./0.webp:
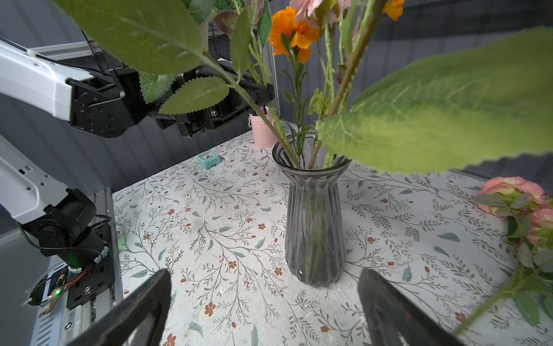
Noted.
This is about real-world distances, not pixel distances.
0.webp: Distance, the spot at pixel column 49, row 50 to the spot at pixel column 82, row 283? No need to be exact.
Roughly 53 centimetres in a straight line.
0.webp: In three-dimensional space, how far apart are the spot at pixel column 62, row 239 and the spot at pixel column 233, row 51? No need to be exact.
Estimated: 44 centimetres.
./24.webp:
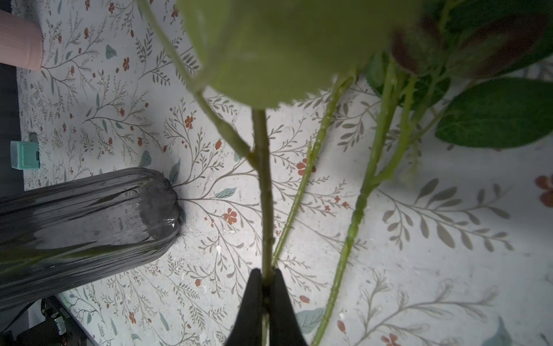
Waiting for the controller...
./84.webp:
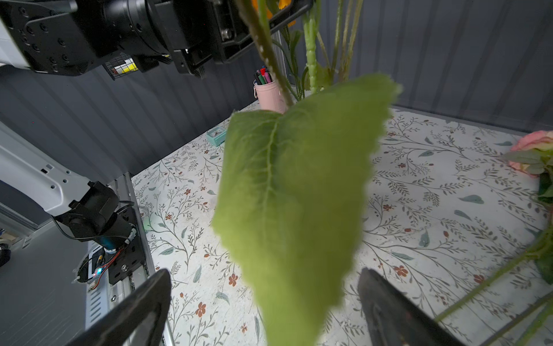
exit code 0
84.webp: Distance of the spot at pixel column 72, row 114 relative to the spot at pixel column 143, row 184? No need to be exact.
Roughly 26 centimetres.
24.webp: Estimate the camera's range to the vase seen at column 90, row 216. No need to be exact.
Roughly 16 centimetres.
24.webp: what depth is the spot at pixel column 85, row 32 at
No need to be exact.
That's 31 centimetres.
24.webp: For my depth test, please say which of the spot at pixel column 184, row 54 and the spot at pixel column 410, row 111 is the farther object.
That's the spot at pixel column 184, row 54.
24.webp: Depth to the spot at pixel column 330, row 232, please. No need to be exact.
Maybe 15 centimetres.
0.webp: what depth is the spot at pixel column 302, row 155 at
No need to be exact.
Its depth is about 27 centimetres.
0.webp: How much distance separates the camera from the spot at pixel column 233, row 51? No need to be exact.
The spot at pixel column 233, row 51 sits about 15 centimetres away.
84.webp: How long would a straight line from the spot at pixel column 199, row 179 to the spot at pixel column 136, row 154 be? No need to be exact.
Around 32 centimetres.
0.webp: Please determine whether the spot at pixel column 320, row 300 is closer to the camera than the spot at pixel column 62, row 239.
yes
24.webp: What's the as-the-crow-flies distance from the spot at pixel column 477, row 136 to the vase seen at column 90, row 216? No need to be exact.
Around 26 centimetres, point to point.
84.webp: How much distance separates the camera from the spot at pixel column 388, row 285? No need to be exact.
Roughly 8 centimetres.
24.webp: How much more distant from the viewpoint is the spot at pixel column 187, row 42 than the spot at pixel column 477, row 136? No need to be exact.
11 centimetres farther.
